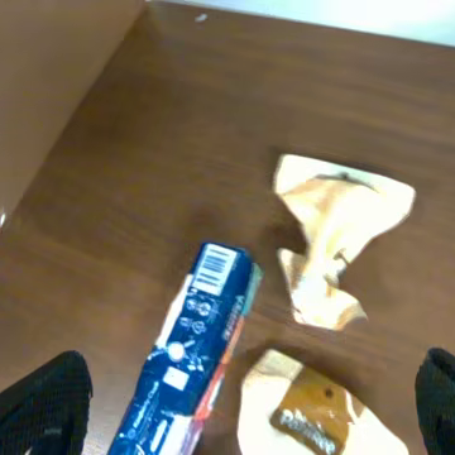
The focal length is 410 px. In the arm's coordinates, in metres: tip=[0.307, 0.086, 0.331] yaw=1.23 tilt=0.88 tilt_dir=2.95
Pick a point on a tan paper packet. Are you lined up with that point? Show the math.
Tan paper packet: at (303, 417)
Where the gripper would land if lowered vertically: (323, 399)
Offset right in the image ≈ -0.019 m
Offset up in the image ≈ -0.016 m
Image right, in the arm's axes = (cos(yaw), sin(yaw)) = (cos(1.23), sin(1.23)) = (0.334, 0.942)
Image up, in the arm's axes = (-sin(yaw), cos(yaw)) = (-0.942, 0.334)
Move = offset right × image right + offset up × image up = -0.019 × (0.334, 0.942) + (-0.016) × (-0.942, 0.334) = (0.009, -0.023) m
New position = tip + move = (0.307, 0.086) + (0.009, -0.023) = (0.316, 0.063) m
Length of the move = √(0.009² + (-0.023)²) = 0.025 m
Lined up (within 0.02 m)? 0.025 ≥ 0.02, so no
